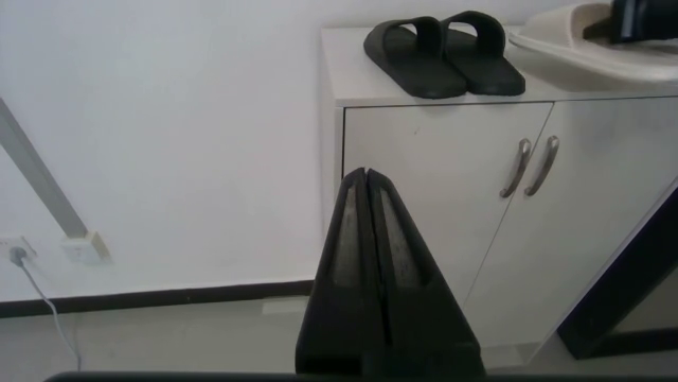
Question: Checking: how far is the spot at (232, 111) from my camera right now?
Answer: approximately 56.7 centimetres

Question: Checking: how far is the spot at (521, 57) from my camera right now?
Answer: approximately 41.2 centimetres

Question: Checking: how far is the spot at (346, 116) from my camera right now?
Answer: approximately 31.7 centimetres

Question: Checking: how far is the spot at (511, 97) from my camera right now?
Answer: approximately 33.1 centimetres

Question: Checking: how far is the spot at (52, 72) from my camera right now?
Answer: approximately 49.7 centimetres

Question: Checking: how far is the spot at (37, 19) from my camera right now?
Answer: approximately 45.7 centimetres

